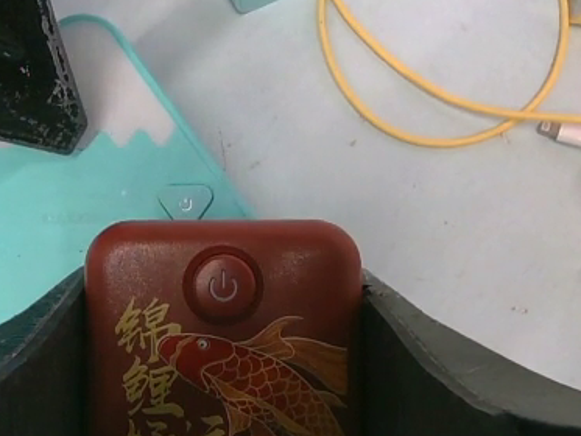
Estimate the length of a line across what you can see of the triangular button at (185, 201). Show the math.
Physical span ≈ 1.5 cm
Edges: (159, 201), (211, 201)
Span in the image = 211 − 159 = 52 px
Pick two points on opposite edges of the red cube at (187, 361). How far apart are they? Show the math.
Physical span ≈ 5.5 cm
Edges: (91, 361), (354, 361)
Span in the image = 354 − 91 = 263 px
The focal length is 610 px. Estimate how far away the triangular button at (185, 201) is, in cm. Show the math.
Distance = focal length × physical span ÷ span in the image = 610 × 1.5 ÷ 52 = 17.6 cm
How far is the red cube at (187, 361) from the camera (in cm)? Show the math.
Distance = focal length × physical span ÷ span in the image = 610 × 5.5 ÷ 263 = 12.8 cm
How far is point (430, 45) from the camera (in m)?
0.243
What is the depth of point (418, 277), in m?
0.216
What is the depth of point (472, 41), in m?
0.244
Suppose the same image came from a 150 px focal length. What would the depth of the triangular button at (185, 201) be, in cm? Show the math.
Distance = focal length × physical span ÷ span in the image = 150 × 1.5 ÷ 52 = 4.3 cm
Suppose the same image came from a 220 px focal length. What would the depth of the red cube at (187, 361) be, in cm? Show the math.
Distance = focal length × physical span ÷ span in the image = 220 × 5.5 ÷ 263 = 4.6 cm
